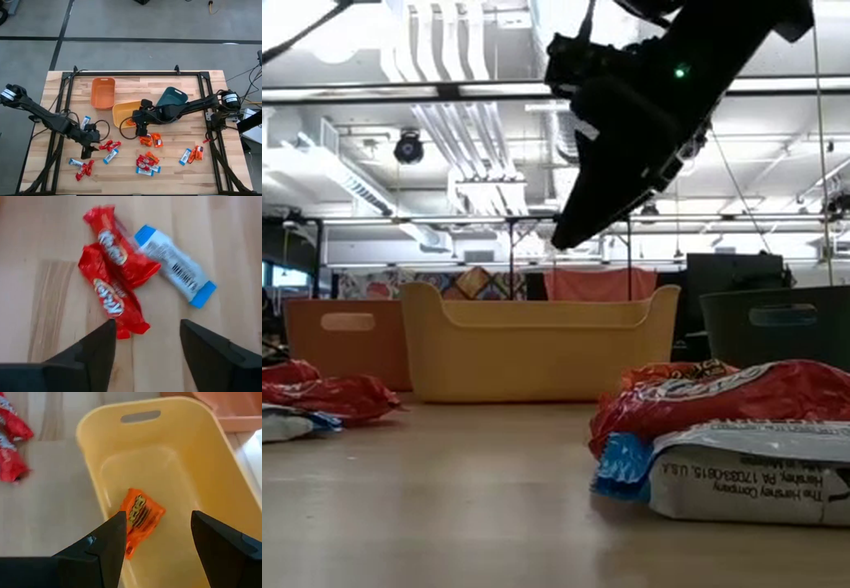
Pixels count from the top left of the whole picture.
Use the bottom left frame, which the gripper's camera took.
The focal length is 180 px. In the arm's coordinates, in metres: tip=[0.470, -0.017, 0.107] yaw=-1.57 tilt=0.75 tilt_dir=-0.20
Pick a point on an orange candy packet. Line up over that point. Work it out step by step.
Orange candy packet: pixel (139, 521)
Spot straight below the gripper: (142, 536)
Offset right in the image ≈ -0.002 m
Offset up in the image ≈ 0.018 m
Image right, in the arm's axes = (cos(yaw), sin(yaw)) = (cos(-1.57), sin(-1.57)) = (0.001, -1.000)
Image up, in the arm's axes = (-sin(yaw), cos(yaw)) = (1.000, 0.001)
Move = offset right · image right + offset up · image up = -0.002 · (0.001, -1.000) + 0.018 · (1.000, 0.001) = (0.018, 0.002) m
Target = tip + move = (0.470, -0.017) + (0.018, 0.002) = (0.488, -0.015) m
Distance to move = √(0.018² + 0.002²) = 0.018 m
Lined up already (within 0.02 m)? 0.018 < 0.02, so yes
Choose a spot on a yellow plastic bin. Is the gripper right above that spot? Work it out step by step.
Yellow plastic bin: pixel (109, 425)
Spot straight below the gripper: (142, 536)
Offset right in the image ≈ -0.042 m
Offset up in the image ≈ 0.106 m
Image right, in the arm's axes = (cos(yaw), sin(yaw)) = (cos(-1.57), sin(-1.57)) = (0.001, -1.000)
Image up, in the arm's axes = (-sin(yaw), cos(yaw)) = (1.000, 0.001)
Move = offset right · image right + offset up · image up = -0.042 · (0.001, -1.000) + 0.106 · (1.000, 0.001) = (0.106, 0.042) m
Target = tip + move = (0.470, -0.017) + (0.106, 0.042) = (0.576, 0.025) m
Distance to move = √(0.106² + 0.042²) = 0.114 m
Lined up (within 0.02 m)? 0.114 ≥ 0.02, so no
